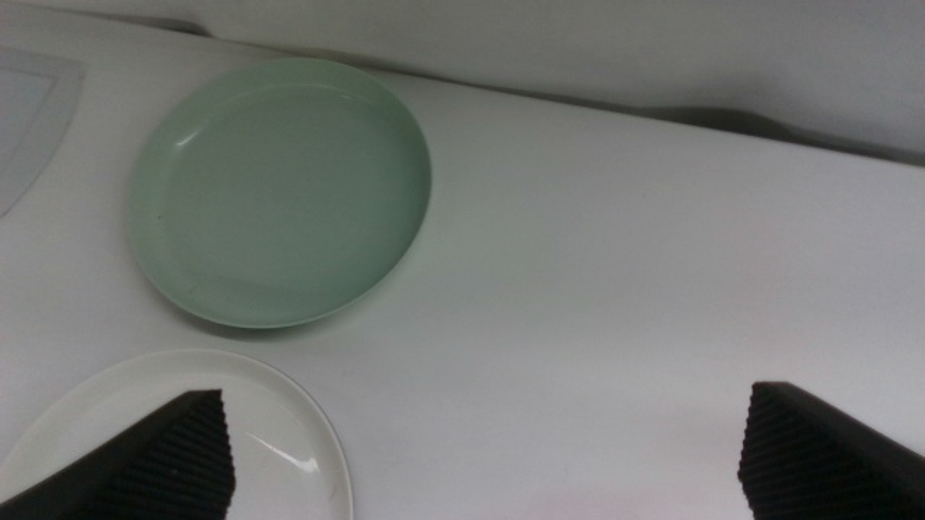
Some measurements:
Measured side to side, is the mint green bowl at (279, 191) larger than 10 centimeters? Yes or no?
yes
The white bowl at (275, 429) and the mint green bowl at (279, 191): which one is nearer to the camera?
the white bowl
